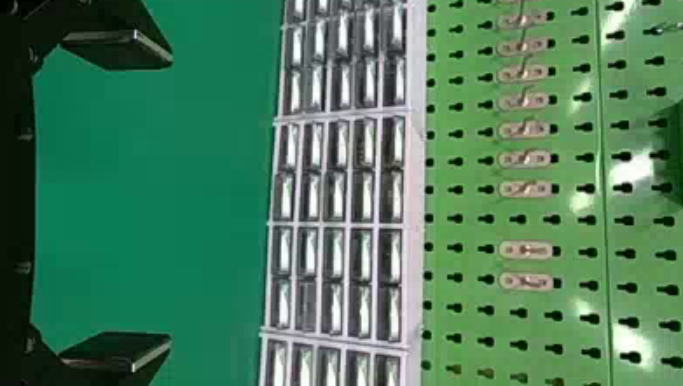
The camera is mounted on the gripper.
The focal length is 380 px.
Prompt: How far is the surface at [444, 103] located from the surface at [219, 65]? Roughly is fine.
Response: Roughly 387 mm.

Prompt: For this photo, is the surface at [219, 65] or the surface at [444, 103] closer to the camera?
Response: The surface at [219, 65].

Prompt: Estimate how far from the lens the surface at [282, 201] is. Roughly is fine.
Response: Roughly 582 mm.

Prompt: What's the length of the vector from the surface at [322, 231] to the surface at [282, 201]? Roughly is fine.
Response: Roughly 81 mm.

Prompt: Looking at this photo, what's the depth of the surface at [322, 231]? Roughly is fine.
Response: Roughly 556 mm.

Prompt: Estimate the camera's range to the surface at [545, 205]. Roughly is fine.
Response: Roughly 594 mm.

